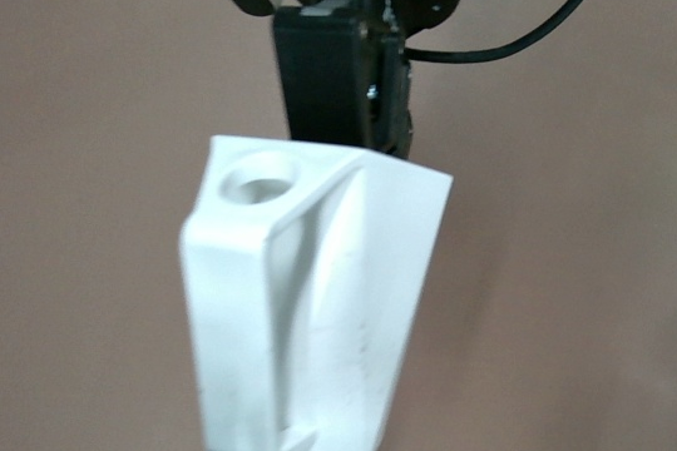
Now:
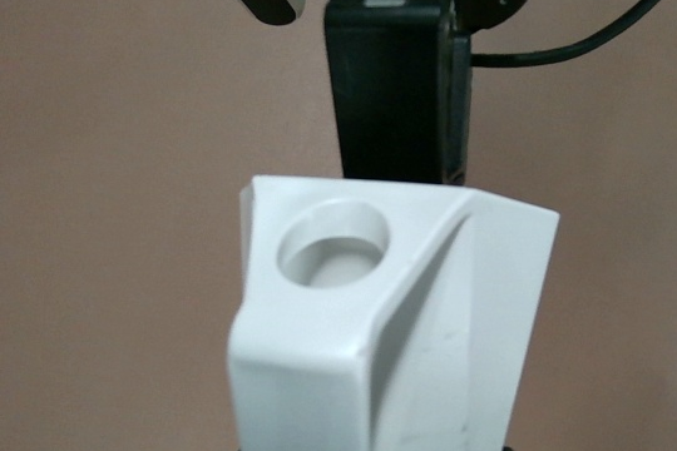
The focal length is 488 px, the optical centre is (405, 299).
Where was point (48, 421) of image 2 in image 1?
[31, 393]
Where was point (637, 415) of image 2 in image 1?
[591, 407]
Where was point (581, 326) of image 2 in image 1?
[542, 322]
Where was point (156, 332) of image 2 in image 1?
[139, 312]
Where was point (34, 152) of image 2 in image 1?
[27, 135]
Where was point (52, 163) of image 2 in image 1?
[44, 147]
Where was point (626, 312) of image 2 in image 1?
[584, 311]
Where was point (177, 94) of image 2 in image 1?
[168, 87]
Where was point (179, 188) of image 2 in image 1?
[167, 177]
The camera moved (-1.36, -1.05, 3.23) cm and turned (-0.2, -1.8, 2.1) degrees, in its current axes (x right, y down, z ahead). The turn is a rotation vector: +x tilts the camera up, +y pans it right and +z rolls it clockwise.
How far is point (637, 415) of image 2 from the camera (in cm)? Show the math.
Match in image 1: (591, 407)
Lens distortion: small
With the camera's turn undone = (591, 407) rotated by (0.2, 1.8, -2.1) degrees = (612, 399)
Parallax in x = 612 - 637 = -25 px
Pixels from centre = 612 - 405 = 207 px
Depth = (focal length * move right - pixels from centre * move ahead) / parallax = (488 * (-1.36) - 207 * 3.23) / (-25) = (-663.68 - 668.61) / (-25) = -1332.29 / (-25) = 53.3 cm
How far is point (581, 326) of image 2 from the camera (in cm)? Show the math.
Match in image 1: (542, 322)
Lens distortion: small
With the camera's turn undone = (542, 322) rotated by (0.2, 1.8, -2.1) degrees = (559, 315)
Parallax in x = 559 - 581 = -22 px
Pixels from centre = 559 - 405 = 154 px
Depth = (focal length * move right - pixels from centre * move ahead) / parallax = (488 * (-1.36) - 154 * 3.23) / (-22) = (-663.68 - 497.42) / (-22) = -1161.1 / (-22) = 52.8 cm
